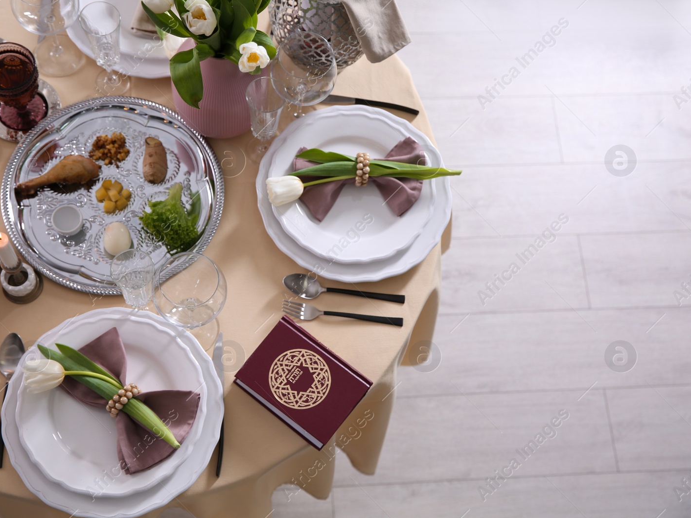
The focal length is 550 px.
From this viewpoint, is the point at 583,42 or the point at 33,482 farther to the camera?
the point at 583,42

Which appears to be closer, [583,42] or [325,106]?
[325,106]

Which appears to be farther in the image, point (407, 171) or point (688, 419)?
point (688, 419)

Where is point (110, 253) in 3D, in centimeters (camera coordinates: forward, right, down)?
(117, -51, -1)

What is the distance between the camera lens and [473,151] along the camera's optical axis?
8.23ft

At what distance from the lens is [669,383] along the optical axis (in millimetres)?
2260

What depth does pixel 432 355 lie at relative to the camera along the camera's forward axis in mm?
2194

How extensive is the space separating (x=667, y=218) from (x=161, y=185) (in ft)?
7.39

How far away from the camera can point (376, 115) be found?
1330 mm

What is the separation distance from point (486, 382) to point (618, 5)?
6.93 feet

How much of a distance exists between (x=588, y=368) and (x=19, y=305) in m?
2.04

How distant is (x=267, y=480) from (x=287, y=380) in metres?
0.24

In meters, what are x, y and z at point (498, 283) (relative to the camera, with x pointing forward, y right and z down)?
(2.32, 0.64, 0.10)

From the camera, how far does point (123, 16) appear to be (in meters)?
1.35

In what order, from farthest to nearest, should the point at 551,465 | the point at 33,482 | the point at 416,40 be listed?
the point at 416,40, the point at 551,465, the point at 33,482

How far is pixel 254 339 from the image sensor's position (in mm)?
1155

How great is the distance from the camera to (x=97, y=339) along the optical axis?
1.06 meters

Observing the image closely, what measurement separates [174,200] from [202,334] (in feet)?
1.02

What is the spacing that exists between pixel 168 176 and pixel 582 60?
2.32 metres

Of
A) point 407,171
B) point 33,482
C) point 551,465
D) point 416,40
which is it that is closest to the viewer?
point 33,482

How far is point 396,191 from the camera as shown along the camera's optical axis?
1.26 meters

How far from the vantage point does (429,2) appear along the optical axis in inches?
110

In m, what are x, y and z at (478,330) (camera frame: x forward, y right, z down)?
(2.27, 0.54, 0.29)
